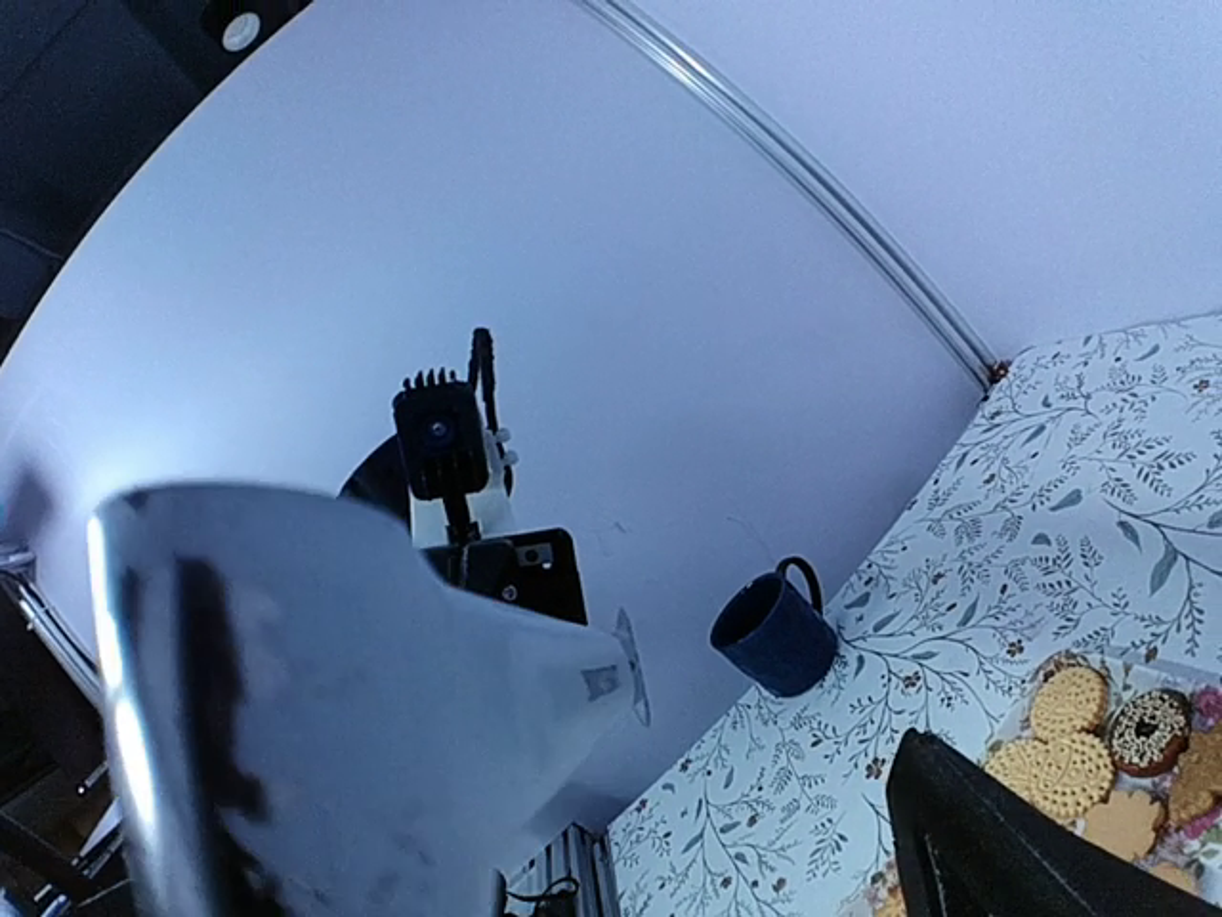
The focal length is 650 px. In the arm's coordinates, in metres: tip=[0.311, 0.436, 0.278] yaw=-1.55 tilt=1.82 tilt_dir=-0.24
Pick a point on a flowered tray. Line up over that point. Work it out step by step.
Flowered tray: at (1156, 673)
Where the gripper would land: below the picture
Offset right in the picture ≈ 0.139 m
Offset up in the picture ≈ 0.140 m
Picture right, in the arm's axes = (cos(yaw), sin(yaw)) = (cos(-1.55), sin(-1.55)) = (0.021, -1.000)
Picture up, in the arm's axes = (-sin(yaw), cos(yaw)) = (1.000, 0.021)
Move = offset right × picture right + offset up × picture up = 0.139 × (0.021, -1.000) + 0.140 × (1.000, 0.021) = (0.143, -0.136) m
Goal = tip + move = (0.311, 0.436) + (0.143, -0.136) = (0.454, 0.300) m
Distance to move = √(0.143² + (-0.136)²) = 0.197 m
Already lined up (within 0.02 m)? 0.197 ≥ 0.02, so no
